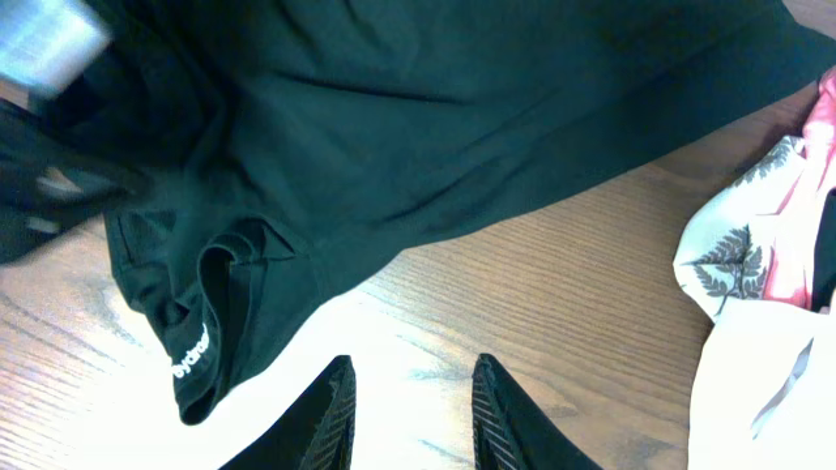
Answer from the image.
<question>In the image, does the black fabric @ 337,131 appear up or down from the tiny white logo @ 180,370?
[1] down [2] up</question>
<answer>2</answer>
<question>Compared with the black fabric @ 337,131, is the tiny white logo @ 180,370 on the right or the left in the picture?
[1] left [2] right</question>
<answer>1</answer>
